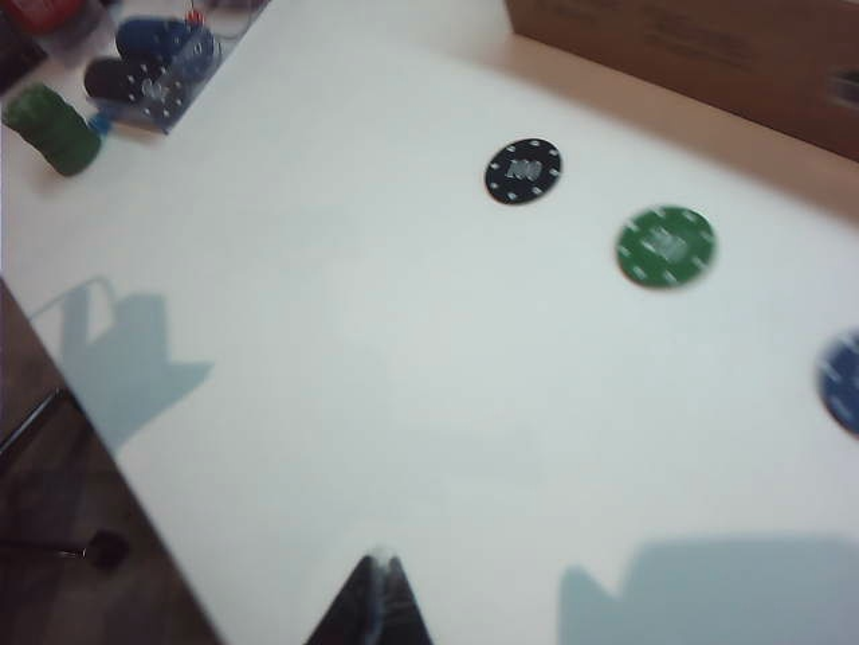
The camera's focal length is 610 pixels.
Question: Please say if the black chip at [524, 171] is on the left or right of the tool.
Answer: right

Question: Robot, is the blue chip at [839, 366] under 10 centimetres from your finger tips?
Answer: Nope.

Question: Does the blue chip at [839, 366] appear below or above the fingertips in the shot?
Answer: Above.

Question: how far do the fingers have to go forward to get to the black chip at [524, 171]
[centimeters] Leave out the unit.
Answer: 24.1

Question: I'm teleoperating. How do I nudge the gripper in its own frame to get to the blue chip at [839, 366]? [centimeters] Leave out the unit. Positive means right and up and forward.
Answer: (14.7, -4.4, 11.5)

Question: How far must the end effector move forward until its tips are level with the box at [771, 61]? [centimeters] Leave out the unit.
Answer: 19.5

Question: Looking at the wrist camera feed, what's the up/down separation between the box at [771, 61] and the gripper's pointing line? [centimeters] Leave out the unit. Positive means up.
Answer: 4.3

